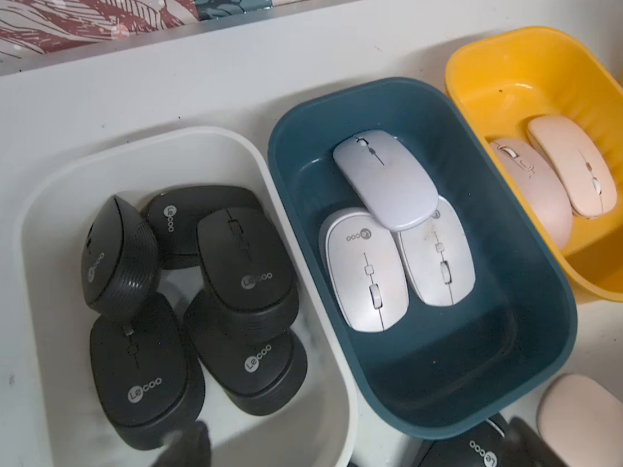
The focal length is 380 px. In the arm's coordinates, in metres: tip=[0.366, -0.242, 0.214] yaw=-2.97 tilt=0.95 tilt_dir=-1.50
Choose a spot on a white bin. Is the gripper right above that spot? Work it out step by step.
White bin: at (280, 457)
Spot straight below the gripper: (318, 430)
Gap right in the picture ≈ -0.025 m
Gap up in the picture ≈ -0.014 m
Picture right, in the arm's axes = (cos(yaw), sin(yaw)) = (cos(-2.97), sin(-2.97)) = (-0.985, -0.171)
Picture up, in the arm's axes = (-sin(yaw), cos(yaw)) = (0.171, -0.985)
Move = gap right × picture right + gap up × picture up = -0.025 × (-0.985, -0.171) + (-0.014) × (0.171, -0.985) = (0.022, 0.018) m
New position = tip + move = (0.366, -0.242) + (0.022, 0.018) = (0.388, -0.224) m
Length of the move = √(0.022² + 0.018²) = 0.028 m
Lined up (within 0.02 m)? 0.028 ≥ 0.02, so no
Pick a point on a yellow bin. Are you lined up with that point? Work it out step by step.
Yellow bin: at (528, 72)
Spot straight below the gripper: (318, 430)
Gap right in the picture ≈ 0.214 m
Gap up in the picture ≈ 0.323 m
Picture right, in the arm's axes = (cos(yaw), sin(yaw)) = (cos(-2.97), sin(-2.97)) = (-0.985, -0.171)
Picture up, in the arm's axes = (-sin(yaw), cos(yaw)) = (0.171, -0.985)
Move = gap right × picture right + gap up × picture up = 0.214 × (-0.985, -0.171) + 0.323 × (0.171, -0.985) = (-0.156, -0.355) m
New position = tip + move = (0.366, -0.242) + (-0.156, -0.355) = (0.210, -0.597) m
Length of the move = √((-0.156)² + (-0.355)²) = 0.388 m
Lined up (within 0.02 m)? 0.388 ≥ 0.02, so no
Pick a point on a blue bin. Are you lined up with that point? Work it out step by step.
Blue bin: at (460, 358)
Spot straight below the gripper: (318, 430)
Gap right in the picture ≈ 0.112 m
Gap up in the picture ≈ 0.048 m
Picture right, in the arm's axes = (cos(yaw), sin(yaw)) = (cos(-2.97), sin(-2.97)) = (-0.985, -0.171)
Picture up, in the arm's axes = (-sin(yaw), cos(yaw)) = (0.171, -0.985)
Move = gap right × picture right + gap up × picture up = 0.112 × (-0.985, -0.171) + 0.048 × (0.171, -0.985) = (-0.102, -0.066) m
New position = tip + move = (0.366, -0.242) + (-0.102, -0.066) = (0.264, -0.308) m
Length of the move = √((-0.102)² + (-0.066)²) = 0.121 m
Lined up (within 0.02 m)? 0.121 ≥ 0.02, so no
